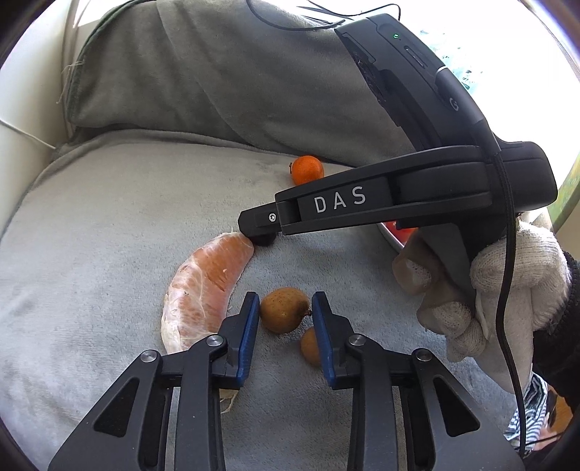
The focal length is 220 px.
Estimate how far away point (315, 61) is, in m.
0.178
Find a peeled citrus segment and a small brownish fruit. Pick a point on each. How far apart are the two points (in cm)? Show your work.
Peeled citrus segment: at (202, 285), depth ≈ 11.8 cm
Small brownish fruit: at (282, 309), depth ≈ 11.6 cm
Gap across the image ≈ 4.7 cm
Depth gap = 11.8 - 11.6 = 0.2 cm
Distance = sqrt(gap across the image^2 + depth gap^2) = sqrt(4.7^2 + 0.2^2) = 4.7 cm
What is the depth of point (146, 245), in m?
0.138
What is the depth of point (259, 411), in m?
0.091
